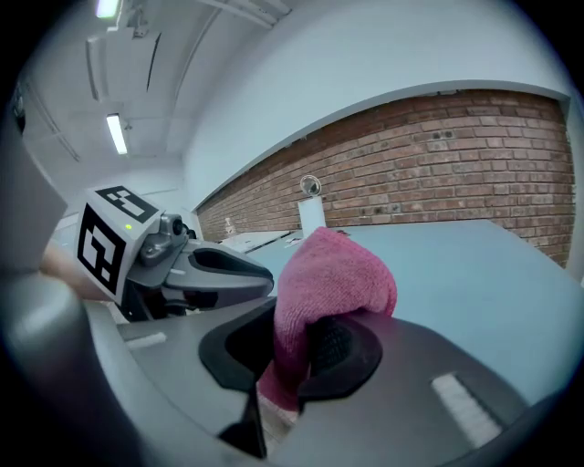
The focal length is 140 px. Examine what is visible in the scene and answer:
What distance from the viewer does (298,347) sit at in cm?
7.3

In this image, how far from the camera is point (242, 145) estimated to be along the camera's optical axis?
1144mm

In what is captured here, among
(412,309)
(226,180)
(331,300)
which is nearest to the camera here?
(331,300)

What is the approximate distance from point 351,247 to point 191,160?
3565 millimetres

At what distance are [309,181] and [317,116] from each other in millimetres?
398

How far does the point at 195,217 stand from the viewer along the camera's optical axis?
3454mm

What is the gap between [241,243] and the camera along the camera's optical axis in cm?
103.1

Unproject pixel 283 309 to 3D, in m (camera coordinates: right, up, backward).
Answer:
(-0.007, -0.047, -0.075)

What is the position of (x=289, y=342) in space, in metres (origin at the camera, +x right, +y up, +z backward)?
(-0.003, -0.070, -0.071)

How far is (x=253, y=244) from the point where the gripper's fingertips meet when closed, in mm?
862

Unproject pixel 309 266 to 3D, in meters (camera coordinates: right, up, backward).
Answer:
(0.010, -0.025, -0.090)

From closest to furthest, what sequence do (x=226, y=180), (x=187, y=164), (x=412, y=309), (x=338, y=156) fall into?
1. (x=412, y=309)
2. (x=338, y=156)
3. (x=226, y=180)
4. (x=187, y=164)

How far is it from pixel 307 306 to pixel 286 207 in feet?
3.678

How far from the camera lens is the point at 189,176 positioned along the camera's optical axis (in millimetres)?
2673

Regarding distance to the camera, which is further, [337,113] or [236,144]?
[236,144]

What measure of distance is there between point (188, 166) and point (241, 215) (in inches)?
96.76

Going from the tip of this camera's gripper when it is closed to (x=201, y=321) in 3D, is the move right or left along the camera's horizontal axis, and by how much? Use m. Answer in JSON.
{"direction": "left", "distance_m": 0.039}

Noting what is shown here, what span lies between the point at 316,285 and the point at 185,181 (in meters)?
4.393

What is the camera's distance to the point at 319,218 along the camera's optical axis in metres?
0.738

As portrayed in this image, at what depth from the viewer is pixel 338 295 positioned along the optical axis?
0.231 ft

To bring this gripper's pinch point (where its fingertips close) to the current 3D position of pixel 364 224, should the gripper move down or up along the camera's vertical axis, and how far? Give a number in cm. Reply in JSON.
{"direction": "up", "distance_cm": 8.3}

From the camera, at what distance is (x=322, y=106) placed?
0.618 m

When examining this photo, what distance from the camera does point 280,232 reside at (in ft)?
3.966

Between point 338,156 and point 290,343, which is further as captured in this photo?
point 338,156

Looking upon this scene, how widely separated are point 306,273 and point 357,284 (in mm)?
32

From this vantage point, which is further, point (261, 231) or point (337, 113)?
point (261, 231)

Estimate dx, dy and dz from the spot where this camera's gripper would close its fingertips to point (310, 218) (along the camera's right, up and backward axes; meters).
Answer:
(0.090, 0.114, -0.625)
